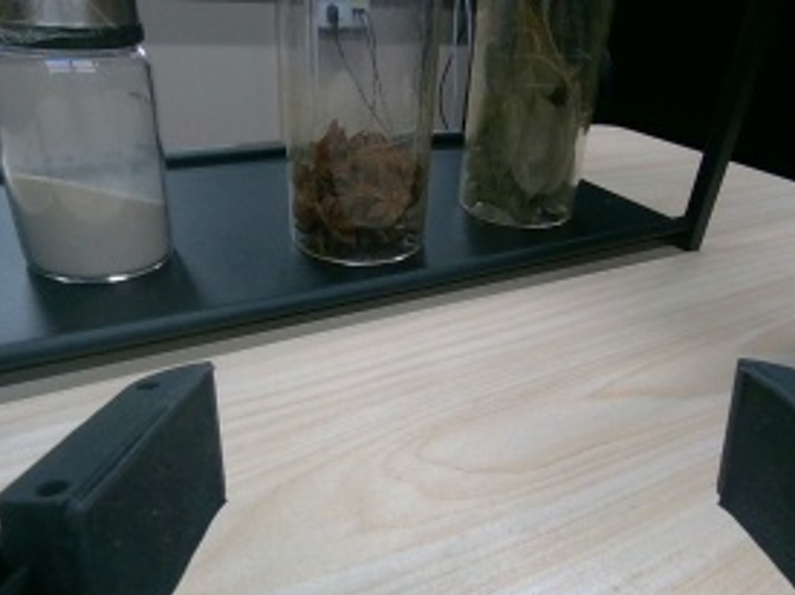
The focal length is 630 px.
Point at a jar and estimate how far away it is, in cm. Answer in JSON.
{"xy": [62, 56], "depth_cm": 20.7}
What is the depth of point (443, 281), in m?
0.276
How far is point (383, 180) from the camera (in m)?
0.269
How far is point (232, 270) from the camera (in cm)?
27.1
